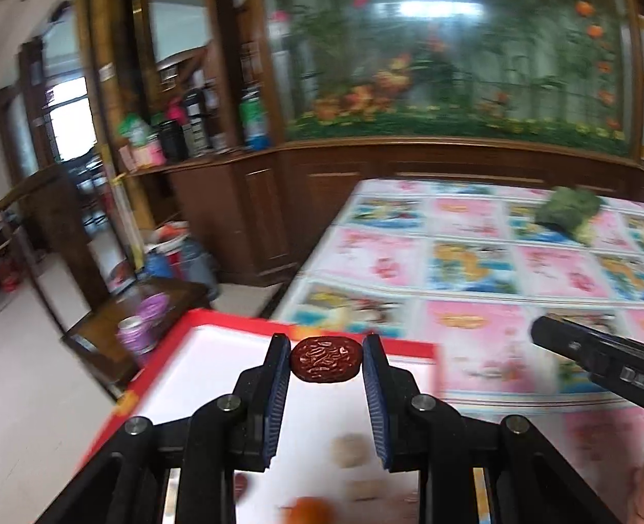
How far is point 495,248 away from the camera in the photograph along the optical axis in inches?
16.72

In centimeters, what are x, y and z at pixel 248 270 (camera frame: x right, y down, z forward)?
(-39.5, 4.5, 166.4)

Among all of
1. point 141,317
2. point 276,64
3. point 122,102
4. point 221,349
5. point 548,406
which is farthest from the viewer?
point 122,102

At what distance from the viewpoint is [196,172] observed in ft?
4.629

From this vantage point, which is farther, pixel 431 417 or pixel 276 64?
pixel 276 64

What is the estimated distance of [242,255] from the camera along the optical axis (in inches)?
63.58

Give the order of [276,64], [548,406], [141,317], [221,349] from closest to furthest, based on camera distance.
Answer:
[548,406], [221,349], [141,317], [276,64]

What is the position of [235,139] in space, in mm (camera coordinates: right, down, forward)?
(-423, -597, 1422)

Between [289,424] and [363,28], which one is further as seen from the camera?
[363,28]

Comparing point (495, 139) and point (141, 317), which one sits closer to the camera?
point (141, 317)

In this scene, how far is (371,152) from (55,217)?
4.002 feet

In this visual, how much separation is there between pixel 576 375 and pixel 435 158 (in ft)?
3.717

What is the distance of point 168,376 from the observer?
273 millimetres

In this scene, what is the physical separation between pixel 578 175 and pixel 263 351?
1.424 m

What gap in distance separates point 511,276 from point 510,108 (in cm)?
110.1

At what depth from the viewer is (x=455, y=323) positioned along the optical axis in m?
0.317

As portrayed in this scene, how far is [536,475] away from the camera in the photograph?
4.5cm

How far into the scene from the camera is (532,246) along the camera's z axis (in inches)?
16.28

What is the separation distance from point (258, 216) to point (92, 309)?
903 mm

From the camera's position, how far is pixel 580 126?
0.952 meters

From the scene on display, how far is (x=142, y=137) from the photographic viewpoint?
146.1 cm

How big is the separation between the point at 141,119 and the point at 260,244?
3.736 ft

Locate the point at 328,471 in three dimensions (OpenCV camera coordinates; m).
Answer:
(0.004, 0.152, 0.194)
